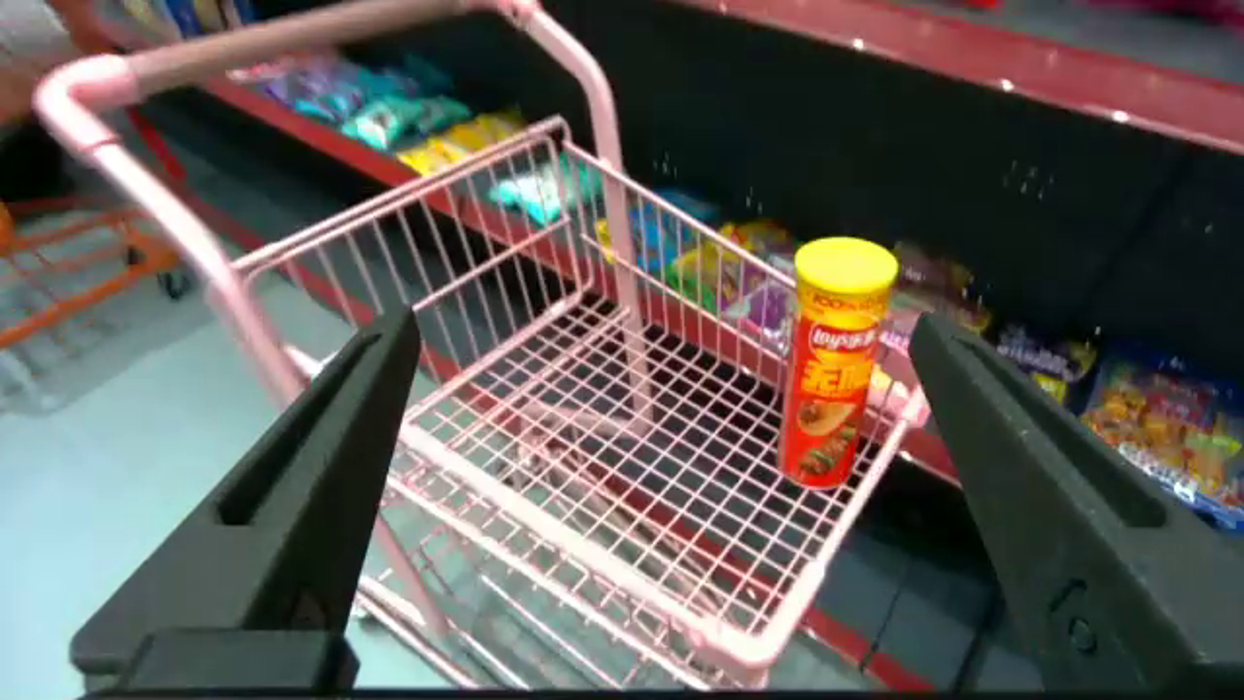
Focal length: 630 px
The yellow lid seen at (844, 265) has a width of 69 mm.
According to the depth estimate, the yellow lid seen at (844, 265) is 442 mm from the camera.
